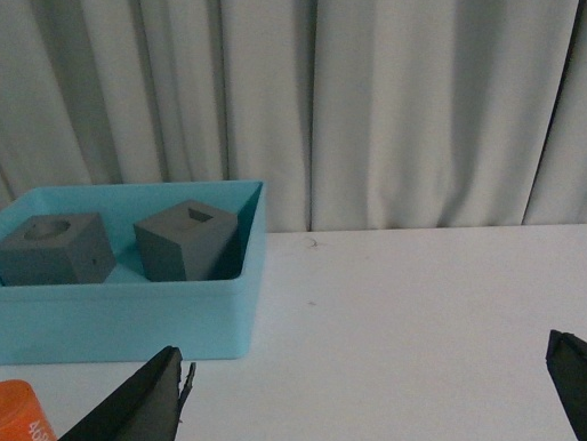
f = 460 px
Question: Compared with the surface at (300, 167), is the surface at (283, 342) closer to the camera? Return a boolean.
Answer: True

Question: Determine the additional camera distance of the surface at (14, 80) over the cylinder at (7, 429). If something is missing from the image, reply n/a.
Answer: 27.3 centimeters

